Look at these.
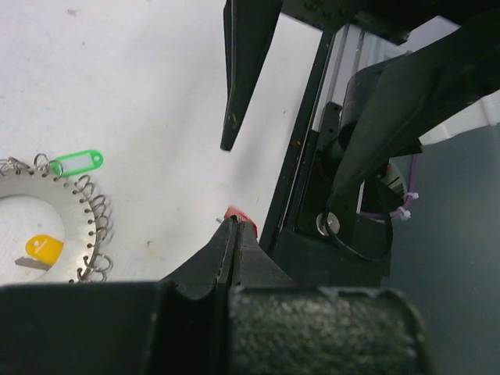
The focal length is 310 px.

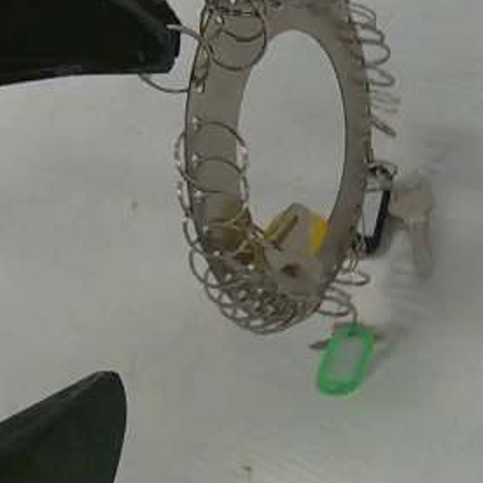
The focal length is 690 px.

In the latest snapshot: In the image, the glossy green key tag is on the right.
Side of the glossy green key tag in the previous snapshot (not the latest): left.
